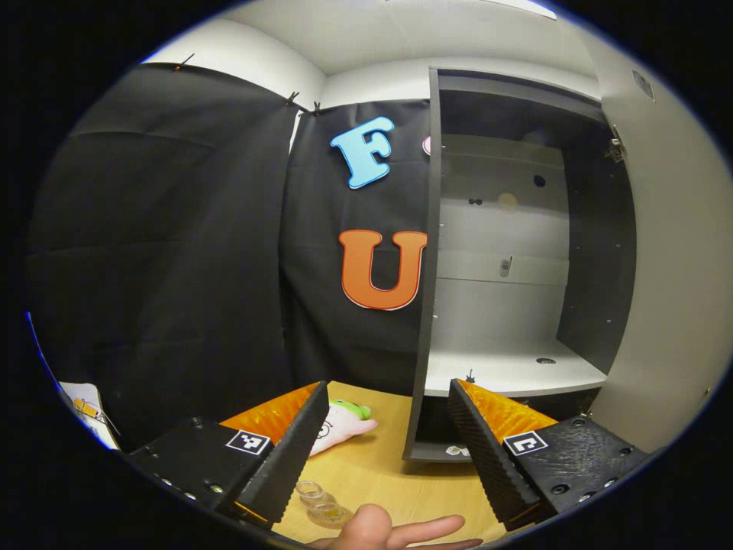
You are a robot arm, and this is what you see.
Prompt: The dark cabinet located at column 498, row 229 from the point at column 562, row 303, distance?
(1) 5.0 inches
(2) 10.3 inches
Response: 2

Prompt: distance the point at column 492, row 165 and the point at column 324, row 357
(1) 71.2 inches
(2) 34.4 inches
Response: 2

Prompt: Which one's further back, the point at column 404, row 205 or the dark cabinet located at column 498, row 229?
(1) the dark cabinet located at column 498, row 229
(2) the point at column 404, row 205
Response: 2

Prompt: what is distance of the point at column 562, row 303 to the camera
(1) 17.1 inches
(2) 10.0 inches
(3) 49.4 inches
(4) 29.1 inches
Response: 1

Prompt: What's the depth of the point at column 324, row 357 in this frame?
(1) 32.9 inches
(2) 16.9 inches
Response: 1

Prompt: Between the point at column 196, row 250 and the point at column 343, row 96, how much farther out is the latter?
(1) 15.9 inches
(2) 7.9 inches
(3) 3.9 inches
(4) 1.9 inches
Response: 2

